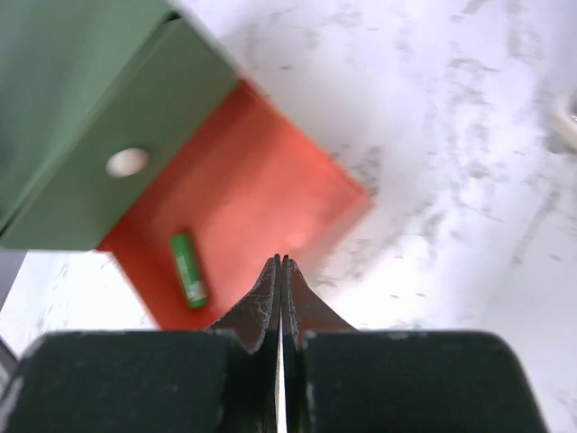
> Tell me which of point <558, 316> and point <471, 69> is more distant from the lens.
point <471, 69>
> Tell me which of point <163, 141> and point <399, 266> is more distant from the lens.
point <399, 266>
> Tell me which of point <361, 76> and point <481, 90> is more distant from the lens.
point <361, 76>
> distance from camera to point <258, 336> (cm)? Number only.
7.2
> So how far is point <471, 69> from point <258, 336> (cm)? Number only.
35.6
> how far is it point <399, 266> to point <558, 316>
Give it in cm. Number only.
12.7
